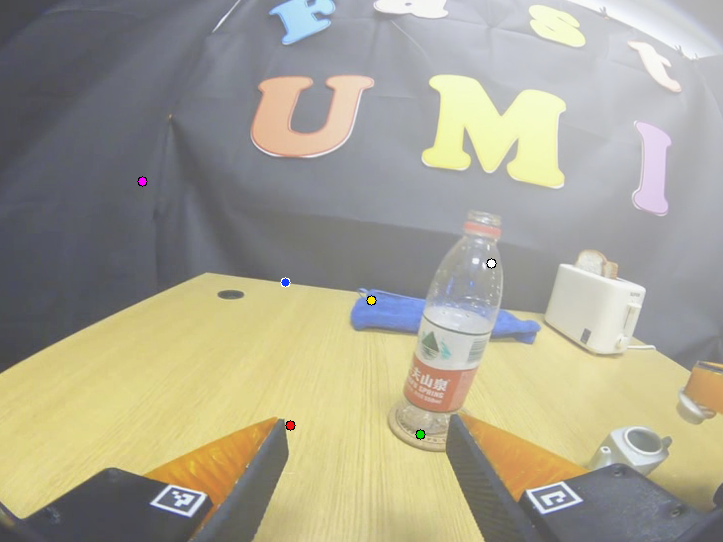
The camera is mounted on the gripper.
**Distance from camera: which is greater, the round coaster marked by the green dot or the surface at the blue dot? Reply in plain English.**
Checking the round coaster marked by the green dot against the surface at the blue dot, the farther from the camera turns out to be the surface at the blue dot.

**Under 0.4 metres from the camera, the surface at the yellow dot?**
no

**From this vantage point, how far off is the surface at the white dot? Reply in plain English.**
The surface at the white dot appears at a camera distance of 0.221 metres.

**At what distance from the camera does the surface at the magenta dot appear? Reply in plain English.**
The surface at the magenta dot sits 0.630 metres from the camera.

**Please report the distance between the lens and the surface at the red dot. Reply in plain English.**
From the viewpoint of this photo, the surface at the red dot is 0.239 metres away.

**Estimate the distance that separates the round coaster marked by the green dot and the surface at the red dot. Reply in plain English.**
The round coaster marked by the green dot and the surface at the red dot sit about 0.116 metres from each other.

